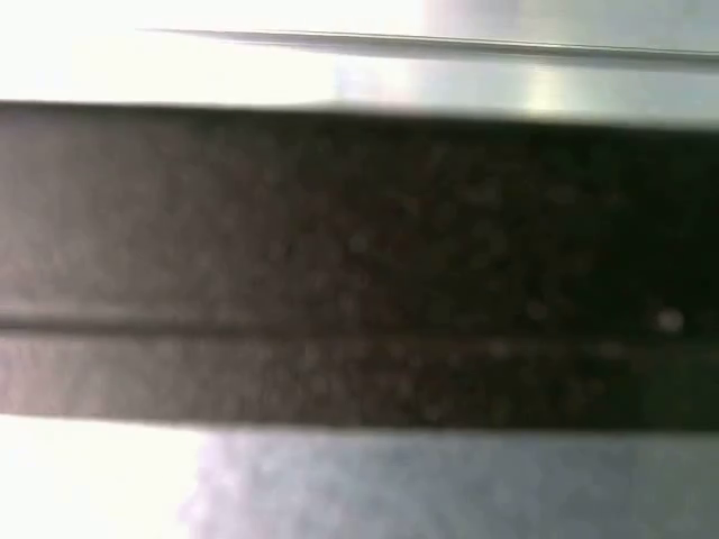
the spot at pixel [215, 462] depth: 160 mm
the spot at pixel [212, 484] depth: 160 mm
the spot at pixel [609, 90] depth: 187 mm
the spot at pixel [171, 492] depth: 160 mm
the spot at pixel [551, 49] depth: 188 mm
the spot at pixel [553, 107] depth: 187 mm
